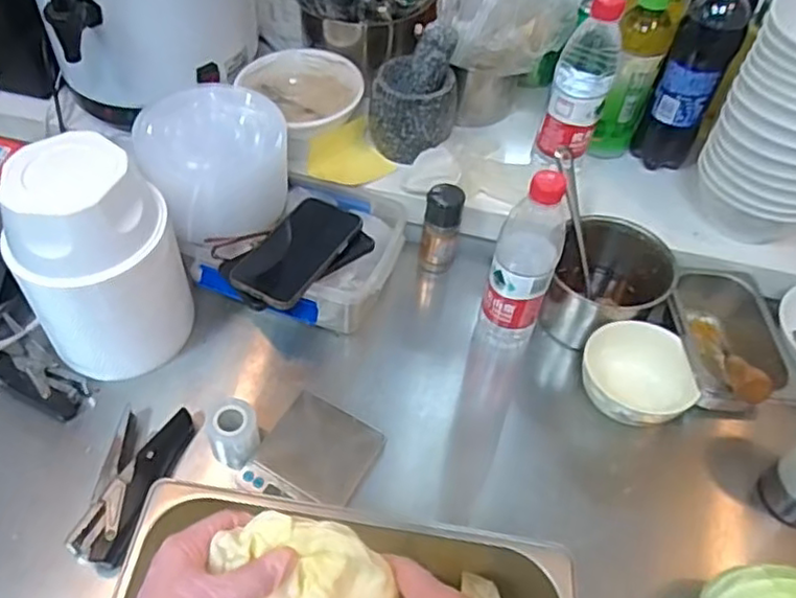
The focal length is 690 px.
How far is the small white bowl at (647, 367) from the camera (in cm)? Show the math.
Edge pixels: (581, 377), (696, 378)
Actual size ≈ 11.7 cm
Size in the image = √((696 − 581)² + (378 − 377)²) = 115 px
Distance = focal length × actual size / size in the image = 690 × 11.7 / 115 = 70.2 cm
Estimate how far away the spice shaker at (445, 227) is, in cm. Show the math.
Edge pixels: (448, 183), (433, 272)
Actual size ≈ 11.0 cm
Size in the image = √((448 − 433)² + (272 − 183)²) = 90 px
Distance = focal length × actual size / size in the image = 690 × 11.0 / 90 = 84.3 cm
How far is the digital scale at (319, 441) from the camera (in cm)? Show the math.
Edge pixels: (312, 393), (248, 490)
Actual size ≈ 11.6 cm
Size in the image = √((312 − 248)² + (490 − 393)²) = 116 px
Distance = focal length × actual size / size in the image = 690 × 11.6 / 116 = 69.0 cm
